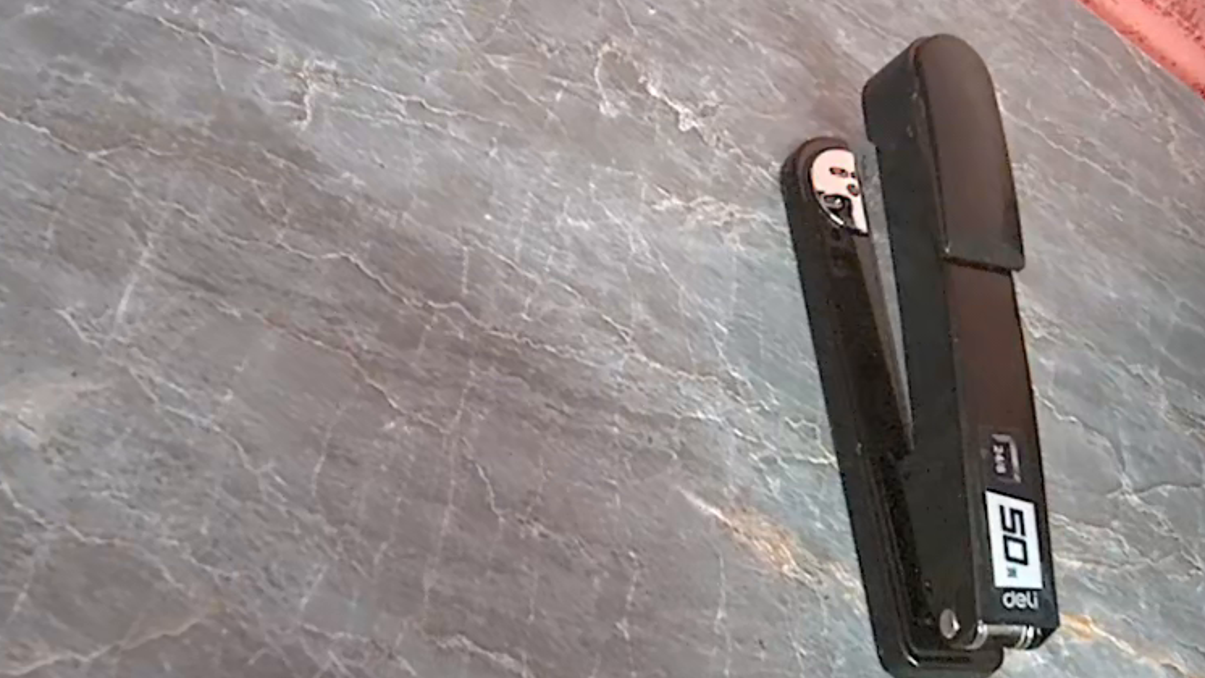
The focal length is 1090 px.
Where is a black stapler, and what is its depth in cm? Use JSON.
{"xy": [932, 435], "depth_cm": 25.7}
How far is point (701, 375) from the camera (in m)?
0.280
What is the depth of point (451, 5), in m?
0.308
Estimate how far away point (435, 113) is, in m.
0.286
